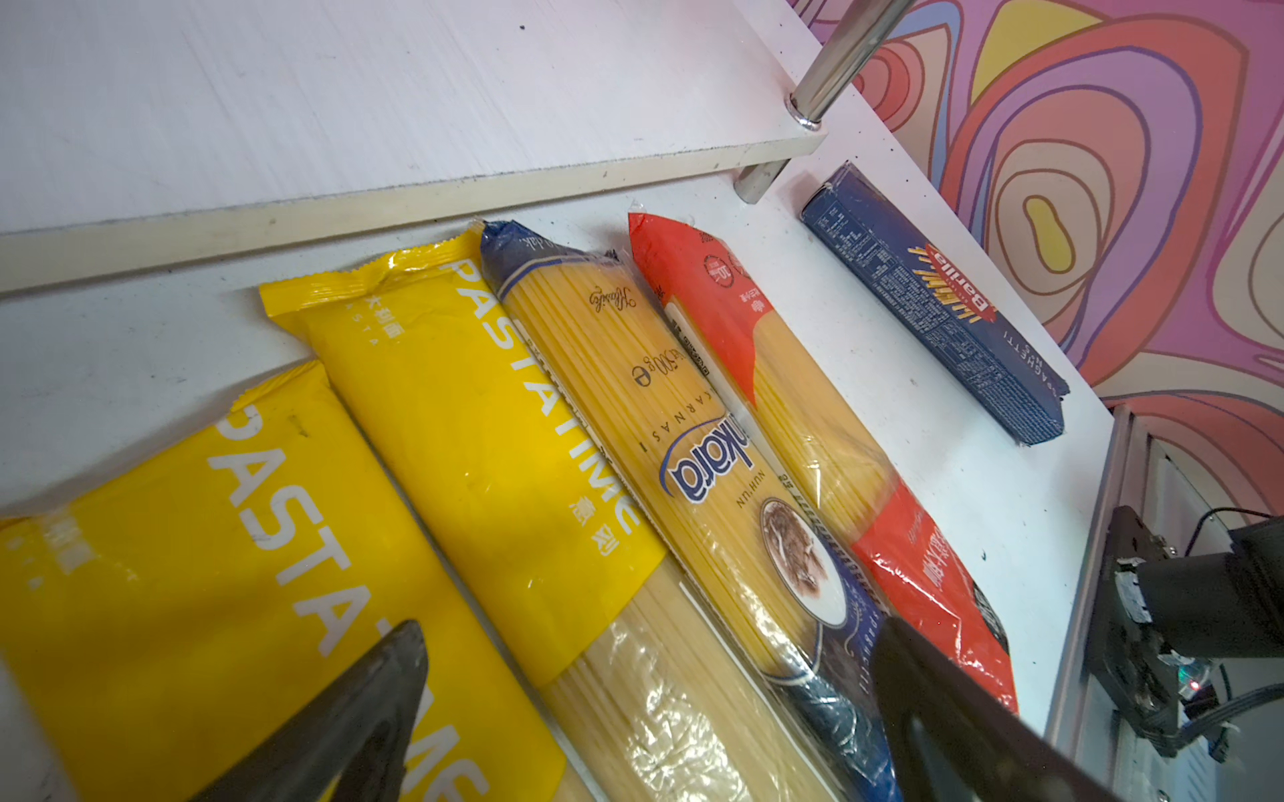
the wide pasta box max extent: 26.9 centimetres
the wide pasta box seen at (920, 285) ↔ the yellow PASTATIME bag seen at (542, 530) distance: 34.7 centimetres
